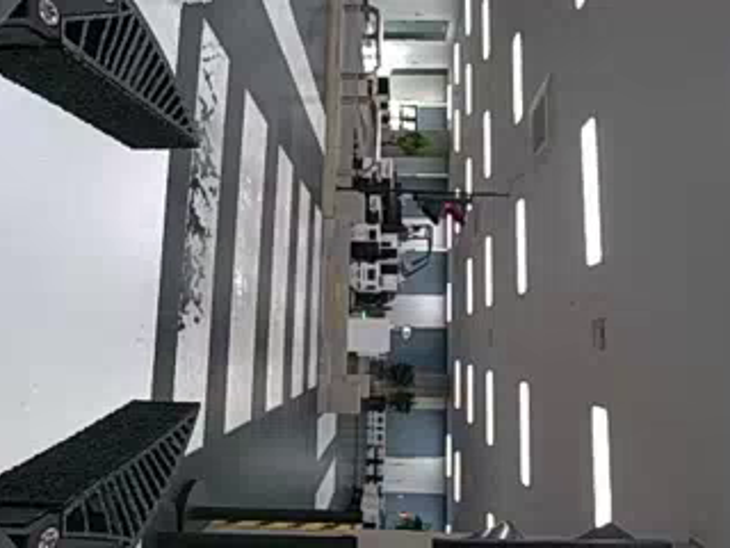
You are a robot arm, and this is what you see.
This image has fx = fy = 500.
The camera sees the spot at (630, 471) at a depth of 337.9 cm.
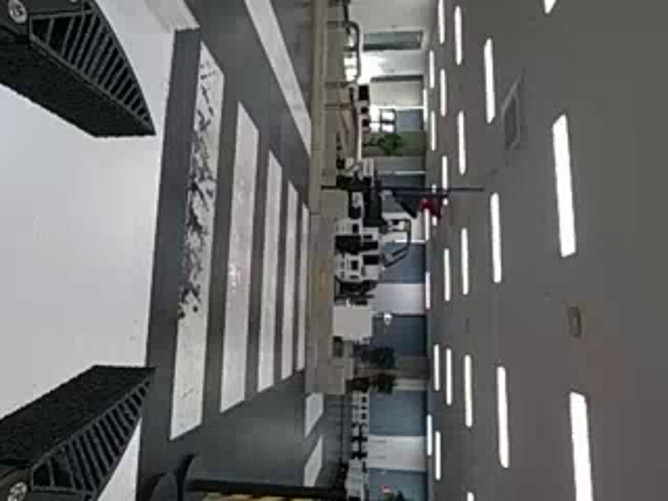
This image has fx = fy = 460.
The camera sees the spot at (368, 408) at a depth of 1517.0 cm.
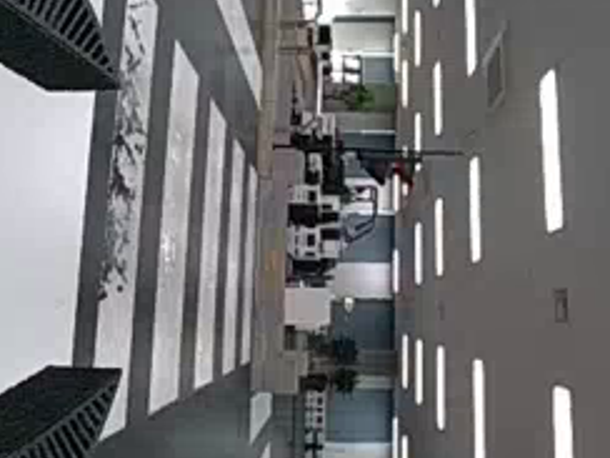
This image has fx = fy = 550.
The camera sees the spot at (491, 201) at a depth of 591.9 cm.
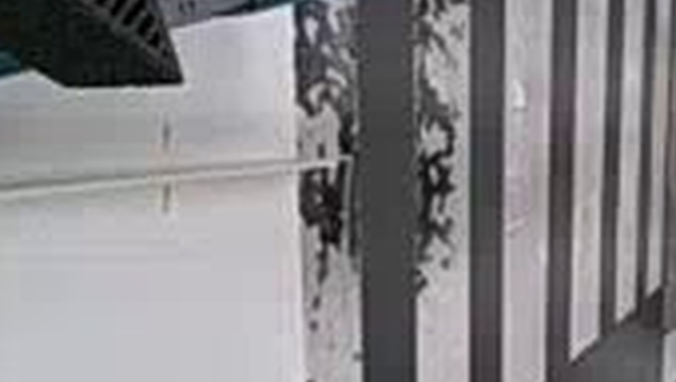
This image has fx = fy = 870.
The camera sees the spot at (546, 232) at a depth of 362.7 cm.
